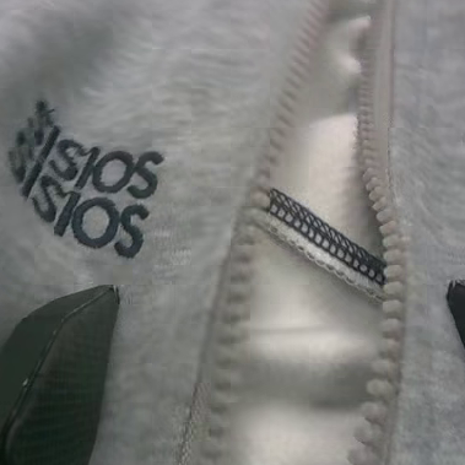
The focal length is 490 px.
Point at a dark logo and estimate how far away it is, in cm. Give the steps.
Location: (85, 190)
Endpoints: (10, 150), (148, 212)
Size in the image = √((148 − 10)² + (212 − 150)²) = 151 px
Real size ≈ 3.2 cm
Distance from the camera = focal length × real size / size in the image = 490 × 3.2 / 151 = 10.4 cm
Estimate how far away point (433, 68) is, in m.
0.131
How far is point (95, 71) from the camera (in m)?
0.122
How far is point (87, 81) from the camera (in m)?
0.120
